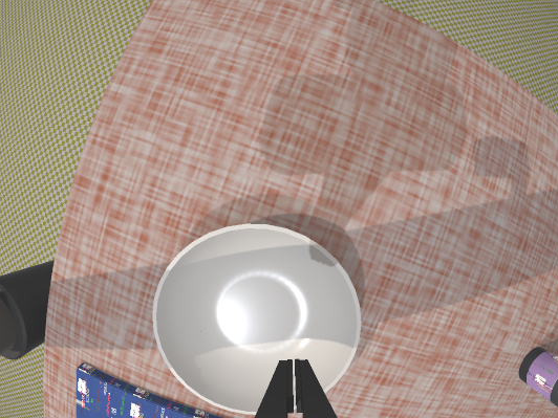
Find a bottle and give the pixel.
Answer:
(557, 380)

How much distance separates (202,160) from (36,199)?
111.3 centimetres

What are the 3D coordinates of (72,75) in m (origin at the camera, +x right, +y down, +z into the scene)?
(-0.772, -0.509, 0.939)

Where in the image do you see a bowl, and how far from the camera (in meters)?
(254, 313), 0.240 meters

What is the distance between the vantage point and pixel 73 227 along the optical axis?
24.0 cm

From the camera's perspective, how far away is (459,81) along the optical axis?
0.242 metres

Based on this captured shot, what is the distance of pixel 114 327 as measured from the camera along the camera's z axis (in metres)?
0.242

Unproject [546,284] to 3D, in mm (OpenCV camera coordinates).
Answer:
(291, 78, 248)

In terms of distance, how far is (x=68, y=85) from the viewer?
0.940 meters

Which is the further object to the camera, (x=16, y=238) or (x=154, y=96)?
(x=16, y=238)

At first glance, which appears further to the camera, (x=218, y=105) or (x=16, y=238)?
(x=16, y=238)

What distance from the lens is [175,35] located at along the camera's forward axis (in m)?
0.237

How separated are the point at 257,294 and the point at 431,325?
158 mm

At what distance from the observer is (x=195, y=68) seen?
0.781 feet

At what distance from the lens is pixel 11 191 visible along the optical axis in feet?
3.101

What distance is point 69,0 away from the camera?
928 millimetres

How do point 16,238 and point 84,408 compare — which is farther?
point 16,238

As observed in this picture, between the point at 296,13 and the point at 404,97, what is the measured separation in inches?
4.66

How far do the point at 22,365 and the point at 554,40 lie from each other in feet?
9.607
